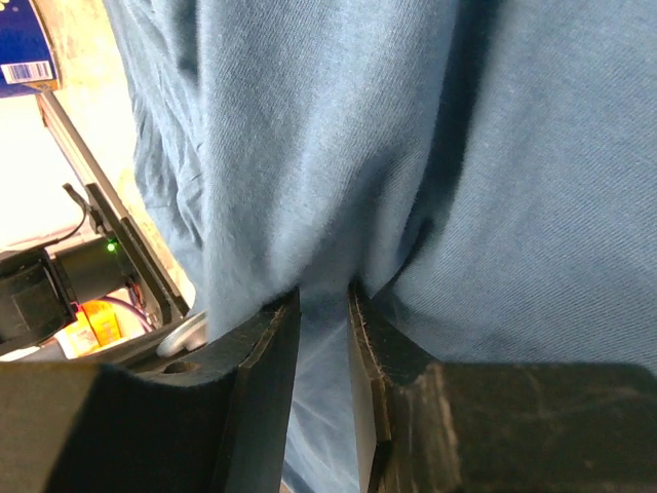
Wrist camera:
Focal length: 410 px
Q1. What's the depth of the surface at (x=561, y=40) in this frame?
A) 7cm
B) 14cm
C) 26cm
A1. A

Q2. The surface at (x=548, y=168) vs the surface at (x=83, y=164): is the first one farther from the camera?
A) Yes
B) No
A2. B

Q3. From the camera, how far is the surface at (x=33, y=326)?
A) 20cm
B) 37cm
A3. B

